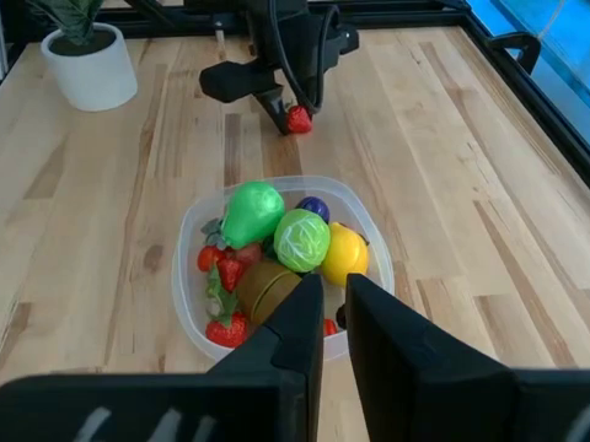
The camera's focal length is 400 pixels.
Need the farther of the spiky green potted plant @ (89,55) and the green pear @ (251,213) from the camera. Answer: the spiky green potted plant
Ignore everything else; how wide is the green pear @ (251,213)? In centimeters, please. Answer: ~5.3 centimeters
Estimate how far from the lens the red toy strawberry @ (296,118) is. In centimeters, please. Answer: ~49.6 centimeters
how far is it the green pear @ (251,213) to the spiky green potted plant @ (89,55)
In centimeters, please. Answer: ~34.0 centimeters
